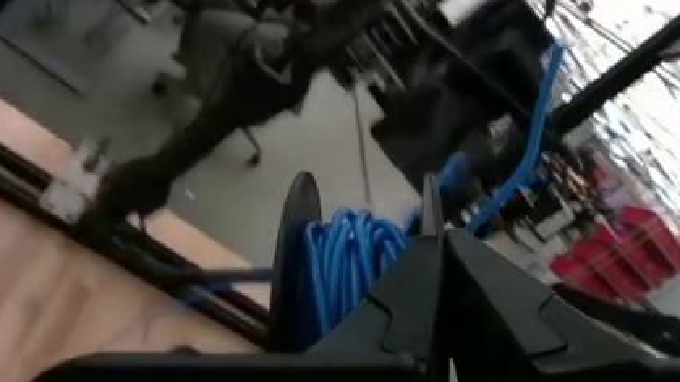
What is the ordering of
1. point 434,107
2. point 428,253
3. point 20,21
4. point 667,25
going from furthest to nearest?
point 20,21
point 667,25
point 434,107
point 428,253

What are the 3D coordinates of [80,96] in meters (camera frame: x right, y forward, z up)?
(-1.063, 2.231, 0.393)

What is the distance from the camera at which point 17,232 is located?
2.491ft

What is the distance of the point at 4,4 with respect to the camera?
2.121 metres

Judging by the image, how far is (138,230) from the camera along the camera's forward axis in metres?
0.887

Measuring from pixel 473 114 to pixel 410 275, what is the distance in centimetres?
27.8

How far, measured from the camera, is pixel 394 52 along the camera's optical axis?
0.339 meters

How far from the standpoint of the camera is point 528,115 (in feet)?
1.146

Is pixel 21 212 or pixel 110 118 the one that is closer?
pixel 21 212

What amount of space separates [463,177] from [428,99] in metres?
0.055

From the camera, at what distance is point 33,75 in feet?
6.927

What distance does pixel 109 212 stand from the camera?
826mm

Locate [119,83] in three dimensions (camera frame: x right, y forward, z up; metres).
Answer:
(-1.009, 2.475, 0.498)

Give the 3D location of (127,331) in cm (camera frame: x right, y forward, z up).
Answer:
(-30.3, 79.2, -20.0)

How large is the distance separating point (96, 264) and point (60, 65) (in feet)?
5.781

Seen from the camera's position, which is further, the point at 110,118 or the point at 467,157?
the point at 110,118

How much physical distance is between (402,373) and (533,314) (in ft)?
0.125

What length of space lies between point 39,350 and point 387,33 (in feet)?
1.996

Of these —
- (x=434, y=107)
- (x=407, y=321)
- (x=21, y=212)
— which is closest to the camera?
(x=407, y=321)

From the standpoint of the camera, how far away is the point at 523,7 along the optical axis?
0.382m

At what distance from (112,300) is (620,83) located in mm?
797

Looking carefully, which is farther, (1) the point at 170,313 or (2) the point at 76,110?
(2) the point at 76,110

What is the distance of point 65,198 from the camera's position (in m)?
0.815
